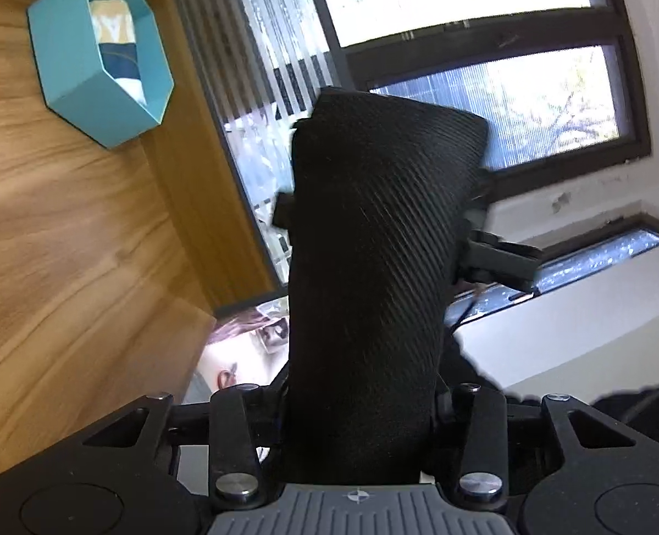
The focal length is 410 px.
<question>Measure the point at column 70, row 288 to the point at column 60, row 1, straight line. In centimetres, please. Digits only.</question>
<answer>32.4</answer>
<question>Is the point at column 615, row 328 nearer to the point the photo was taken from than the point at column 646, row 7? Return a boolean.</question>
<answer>true</answer>
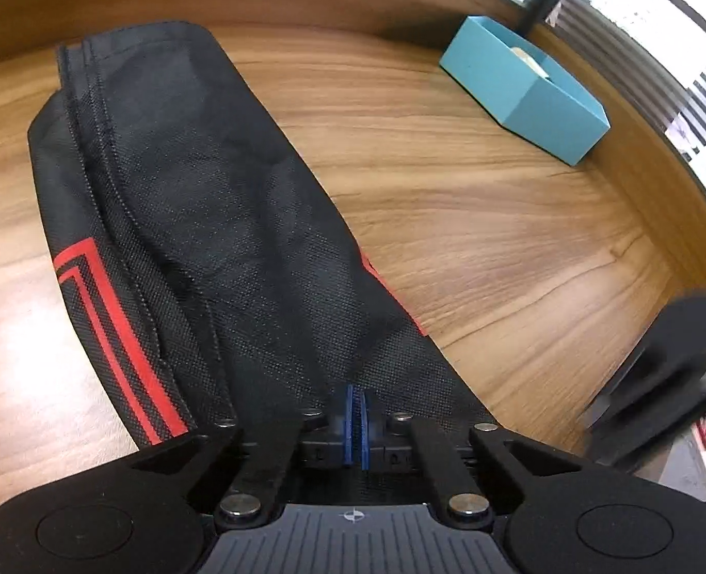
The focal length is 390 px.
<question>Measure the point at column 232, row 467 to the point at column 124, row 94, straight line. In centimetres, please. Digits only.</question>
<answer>20.3</answer>
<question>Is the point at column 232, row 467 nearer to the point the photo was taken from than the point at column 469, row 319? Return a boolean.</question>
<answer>true</answer>
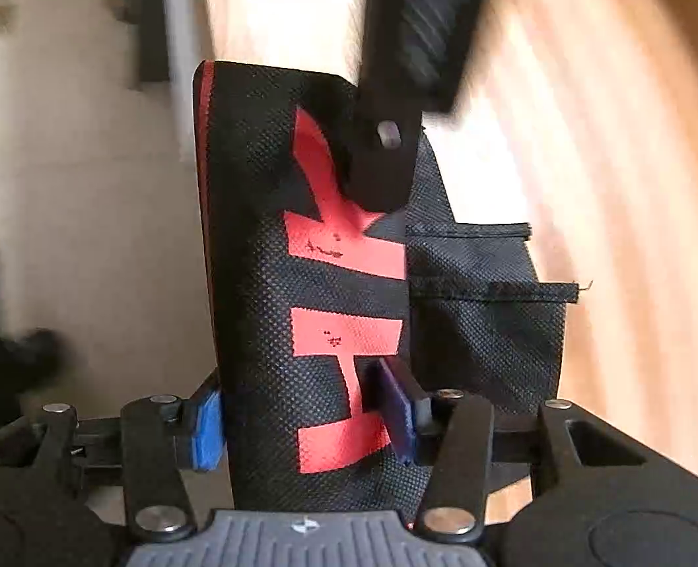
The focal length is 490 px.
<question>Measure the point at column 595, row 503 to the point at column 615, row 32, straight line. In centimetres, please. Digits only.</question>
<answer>35.1</answer>
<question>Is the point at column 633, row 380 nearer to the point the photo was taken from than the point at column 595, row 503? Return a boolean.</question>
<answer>false</answer>
